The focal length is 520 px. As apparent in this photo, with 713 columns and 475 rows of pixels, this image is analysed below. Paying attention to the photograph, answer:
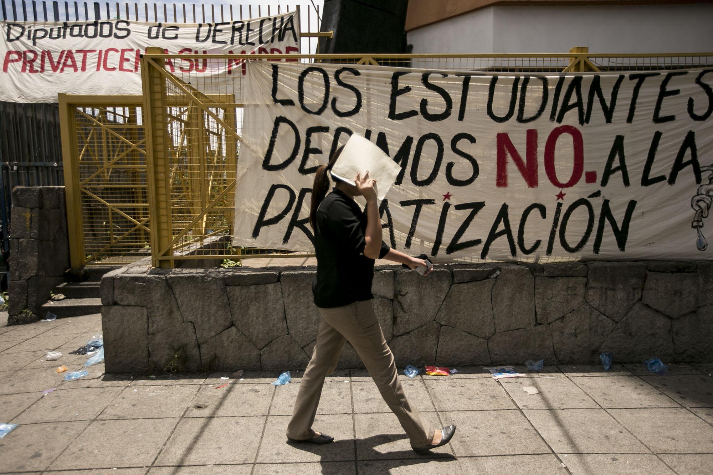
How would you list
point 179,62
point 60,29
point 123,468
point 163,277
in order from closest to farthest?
point 123,468, point 163,277, point 179,62, point 60,29

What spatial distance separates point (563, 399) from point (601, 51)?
17.5ft

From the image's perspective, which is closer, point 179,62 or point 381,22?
point 179,62

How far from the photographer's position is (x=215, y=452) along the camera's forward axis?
3225 millimetres

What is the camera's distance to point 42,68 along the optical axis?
8375mm

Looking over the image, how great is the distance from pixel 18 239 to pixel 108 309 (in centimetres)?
276

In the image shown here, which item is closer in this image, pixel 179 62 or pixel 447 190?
pixel 447 190

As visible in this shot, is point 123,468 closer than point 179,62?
Yes

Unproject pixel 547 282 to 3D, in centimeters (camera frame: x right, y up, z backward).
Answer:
(167, -40, -454)

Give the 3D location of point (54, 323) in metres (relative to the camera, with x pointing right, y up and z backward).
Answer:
(-3.62, -1.03, -6.21)

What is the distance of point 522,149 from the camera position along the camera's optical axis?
4.53 metres

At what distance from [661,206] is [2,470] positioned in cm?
529

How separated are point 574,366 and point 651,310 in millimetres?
845

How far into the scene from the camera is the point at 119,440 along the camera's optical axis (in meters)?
3.38

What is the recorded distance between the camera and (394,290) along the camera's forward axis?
446 cm

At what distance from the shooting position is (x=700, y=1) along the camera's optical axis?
698 centimetres

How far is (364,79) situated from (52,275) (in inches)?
192

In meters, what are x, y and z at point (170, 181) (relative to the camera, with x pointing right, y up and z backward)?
(-1.66, 0.50, -4.61)

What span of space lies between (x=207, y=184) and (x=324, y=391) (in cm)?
220

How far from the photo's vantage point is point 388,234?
177 inches

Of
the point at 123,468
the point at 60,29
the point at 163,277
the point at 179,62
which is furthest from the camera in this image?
the point at 60,29

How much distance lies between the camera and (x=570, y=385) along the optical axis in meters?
4.16

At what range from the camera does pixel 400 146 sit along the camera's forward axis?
447 centimetres
